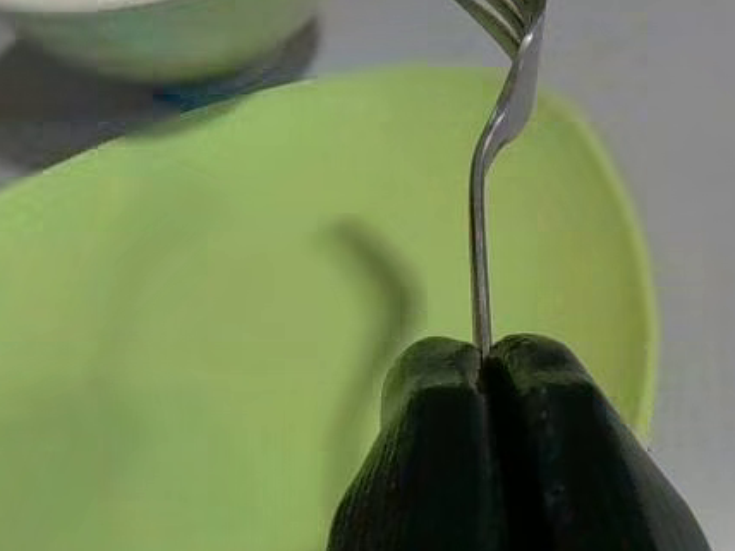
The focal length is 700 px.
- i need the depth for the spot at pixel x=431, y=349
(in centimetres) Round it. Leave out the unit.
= 10
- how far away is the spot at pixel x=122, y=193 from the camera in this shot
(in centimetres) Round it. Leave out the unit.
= 23
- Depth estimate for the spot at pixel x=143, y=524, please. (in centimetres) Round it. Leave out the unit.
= 15
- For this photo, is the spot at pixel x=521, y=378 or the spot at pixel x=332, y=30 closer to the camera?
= spot at pixel x=521, y=378
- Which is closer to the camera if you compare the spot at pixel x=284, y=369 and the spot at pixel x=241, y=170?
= spot at pixel x=284, y=369
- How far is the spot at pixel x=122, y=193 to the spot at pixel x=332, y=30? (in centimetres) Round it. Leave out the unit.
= 11
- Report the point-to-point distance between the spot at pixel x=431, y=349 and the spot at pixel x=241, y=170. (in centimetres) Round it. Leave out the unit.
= 15
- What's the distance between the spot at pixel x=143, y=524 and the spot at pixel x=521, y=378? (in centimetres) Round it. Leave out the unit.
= 11
